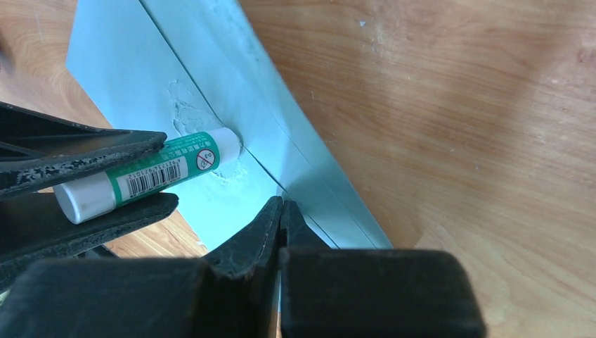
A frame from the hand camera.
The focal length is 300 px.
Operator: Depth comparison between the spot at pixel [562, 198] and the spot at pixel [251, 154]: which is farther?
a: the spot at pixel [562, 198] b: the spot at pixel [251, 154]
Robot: b
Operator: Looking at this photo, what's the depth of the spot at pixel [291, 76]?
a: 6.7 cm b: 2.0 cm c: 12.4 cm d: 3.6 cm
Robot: c
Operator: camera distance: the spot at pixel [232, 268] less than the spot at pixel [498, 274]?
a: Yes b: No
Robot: a
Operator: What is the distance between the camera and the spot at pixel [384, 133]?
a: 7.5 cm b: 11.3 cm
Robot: b
